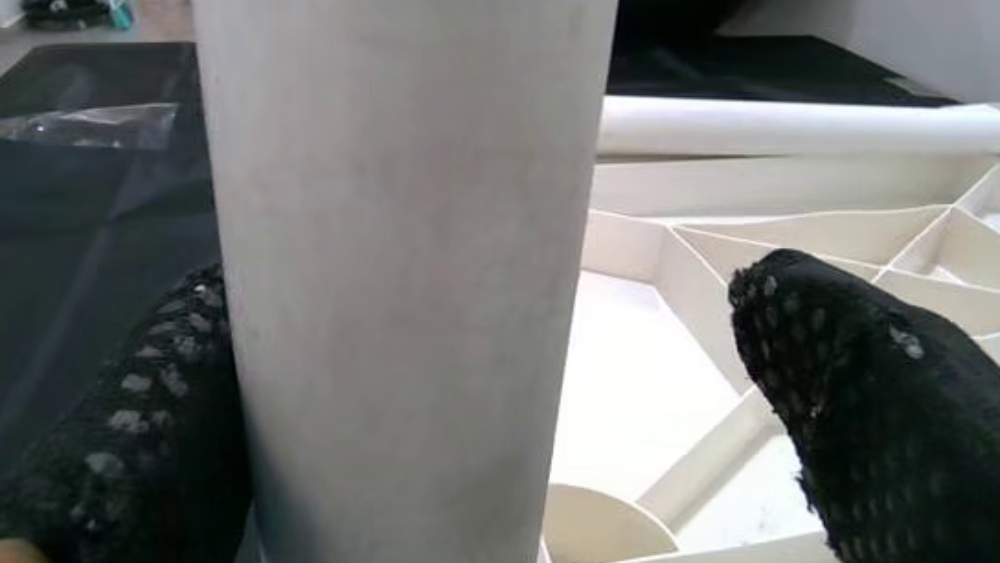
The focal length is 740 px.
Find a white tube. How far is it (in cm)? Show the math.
Position in the image: (640, 127)
Edge pixels: (818, 105), (818, 153)
Apparent span = 153 - 105 = 48 px
Actual span ≈ 2.8 cm
Depth = focal length × actual span / apparent span = 740 × 2.8 / 48 = 43.2 cm
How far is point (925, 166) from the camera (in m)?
0.453
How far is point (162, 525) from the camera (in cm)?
6.1
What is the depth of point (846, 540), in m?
0.077
